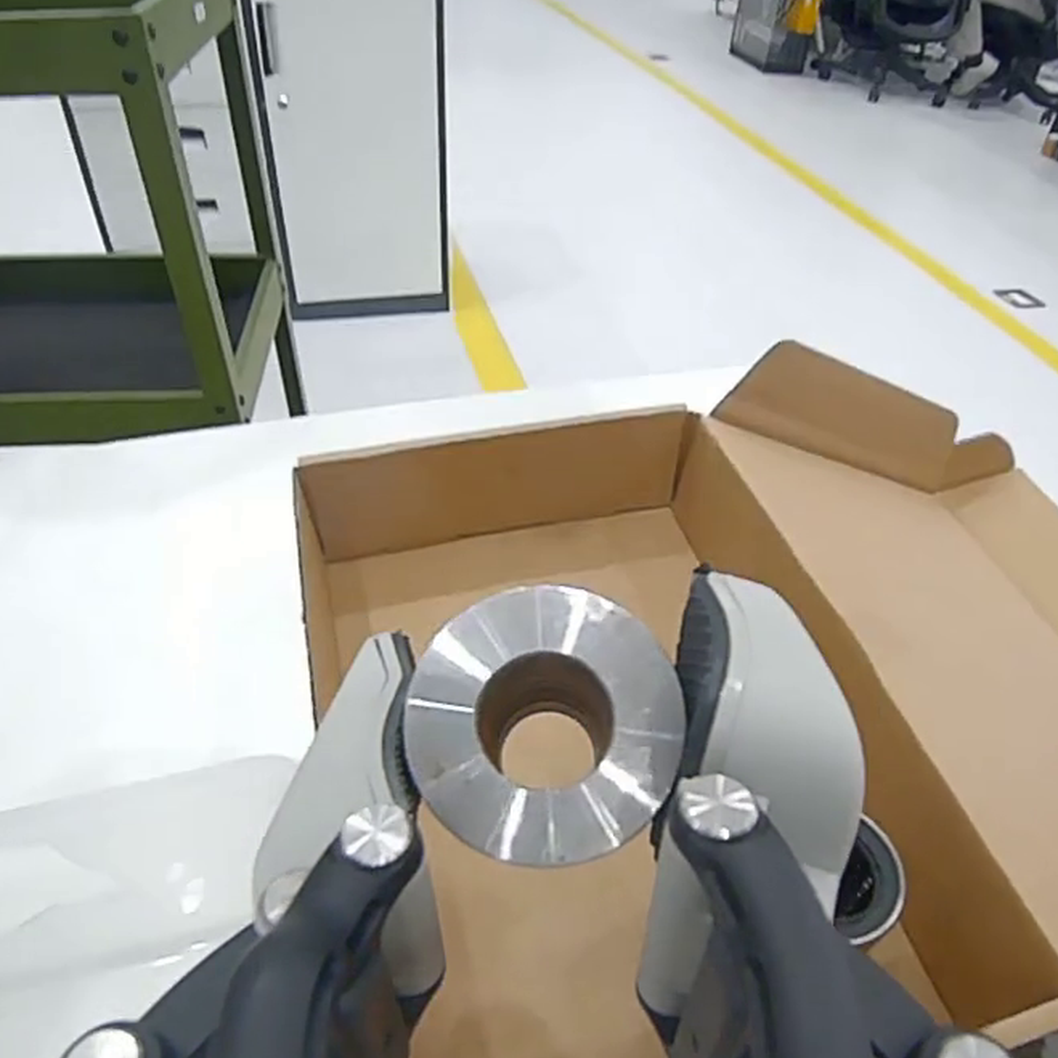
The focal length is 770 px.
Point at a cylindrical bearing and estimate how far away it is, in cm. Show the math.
Position in the image: (467, 713)
Endpoints: (403, 739), (683, 711)
Span in pixels = √((683 − 403)² + (739 − 711)²) = 281 px
True span ≈ 3.9 cm
Depth = focal length × true span / span in pixels = 770 × 3.9 / 281 = 10.7 cm
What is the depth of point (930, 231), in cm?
242.0
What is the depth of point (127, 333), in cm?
91.8
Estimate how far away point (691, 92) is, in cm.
328.2
